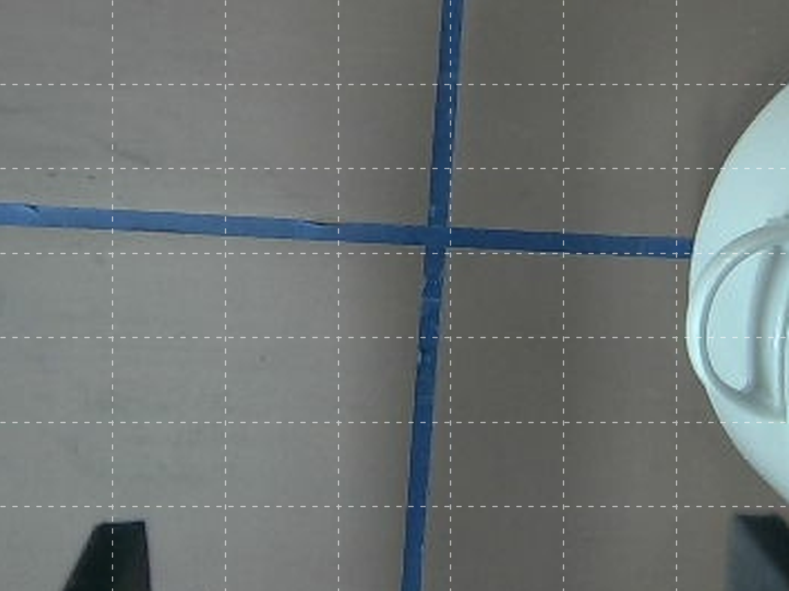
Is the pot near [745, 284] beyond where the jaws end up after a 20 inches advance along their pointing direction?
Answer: no
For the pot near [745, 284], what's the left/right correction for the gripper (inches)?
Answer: right by 5.4 inches
